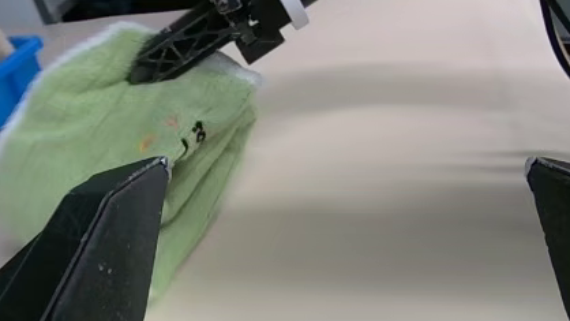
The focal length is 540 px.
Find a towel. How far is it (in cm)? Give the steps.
Position in the image: (102, 140)
Edge pixels: (20, 102), (222, 196)
Size in the image = sqrt((222 - 20)**2 + (196 - 102)**2) = 223 px
Real size ~ 13.8 cm
Distance = focal length * real size / size in the image = 540 * 13.8 / 223 = 33.4 cm
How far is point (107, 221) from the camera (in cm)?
7.3
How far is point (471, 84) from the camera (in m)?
0.442
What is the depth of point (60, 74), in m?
0.320
